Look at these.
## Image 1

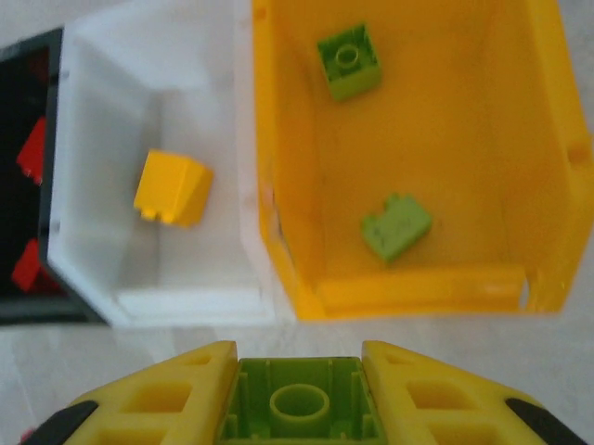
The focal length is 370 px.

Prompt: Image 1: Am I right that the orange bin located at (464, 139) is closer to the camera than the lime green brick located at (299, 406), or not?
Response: No.

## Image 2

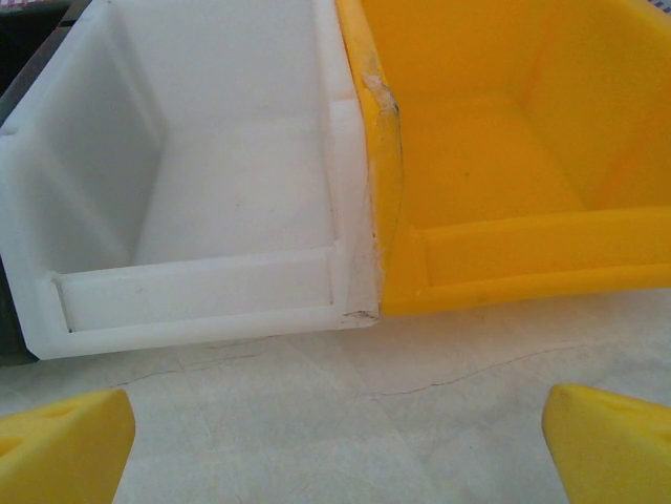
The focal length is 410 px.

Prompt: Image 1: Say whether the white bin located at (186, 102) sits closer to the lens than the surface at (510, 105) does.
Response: No.

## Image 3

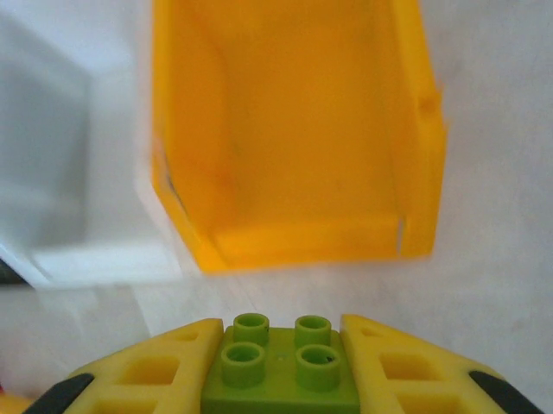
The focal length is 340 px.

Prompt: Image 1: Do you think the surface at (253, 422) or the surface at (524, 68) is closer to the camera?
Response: The surface at (253, 422) is nearer.

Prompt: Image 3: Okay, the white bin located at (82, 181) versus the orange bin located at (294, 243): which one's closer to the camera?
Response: the orange bin

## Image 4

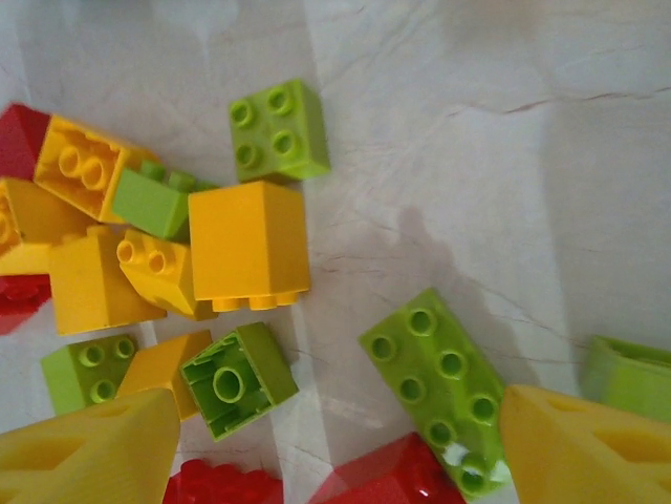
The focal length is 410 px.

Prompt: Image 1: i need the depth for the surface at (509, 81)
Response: Estimated at 16cm.

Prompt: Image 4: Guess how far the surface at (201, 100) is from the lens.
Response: 19cm or so.

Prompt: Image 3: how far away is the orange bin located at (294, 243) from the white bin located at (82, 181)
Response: That's roughly 18cm.

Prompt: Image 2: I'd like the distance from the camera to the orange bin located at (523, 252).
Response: About 13cm from the camera.

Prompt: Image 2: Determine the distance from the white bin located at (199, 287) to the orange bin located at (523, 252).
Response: It comes to 11cm.

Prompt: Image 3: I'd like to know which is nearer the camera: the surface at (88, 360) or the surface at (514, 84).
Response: The surface at (514, 84) is in front.

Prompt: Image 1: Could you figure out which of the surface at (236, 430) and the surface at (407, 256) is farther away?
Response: That's the surface at (407, 256).

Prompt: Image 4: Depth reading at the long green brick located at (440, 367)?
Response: Depth: 13cm.

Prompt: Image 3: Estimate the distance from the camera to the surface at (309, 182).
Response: I'd estimate 21cm.

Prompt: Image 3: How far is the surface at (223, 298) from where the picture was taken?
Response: 22cm from the camera.

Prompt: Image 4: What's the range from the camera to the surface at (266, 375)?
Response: 15cm.

